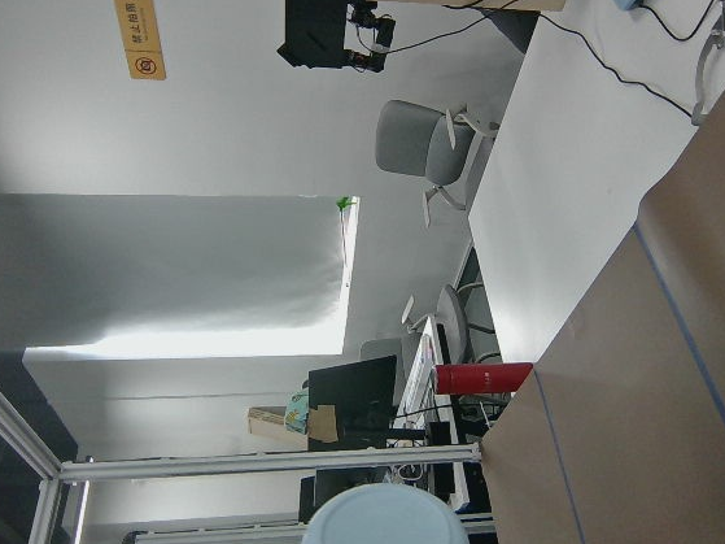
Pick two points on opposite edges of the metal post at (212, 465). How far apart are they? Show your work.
Physical span ≈ 89.7 cm
Edges: (60, 473), (479, 453)
Span in pixels = √((479 - 60)² + (473 - 453)²) = 419 px
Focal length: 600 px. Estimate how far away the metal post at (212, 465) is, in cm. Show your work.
Depth = focal length × physical span / span in pixels = 600 × 89.7 / 419 = 128.4 cm
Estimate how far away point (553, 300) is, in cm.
124.3
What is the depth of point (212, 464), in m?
1.285
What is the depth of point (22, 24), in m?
2.510
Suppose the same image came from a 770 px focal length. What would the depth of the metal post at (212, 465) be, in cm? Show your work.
Depth = focal length × physical span / span in pixels = 770 × 89.7 / 419 = 164.8 cm
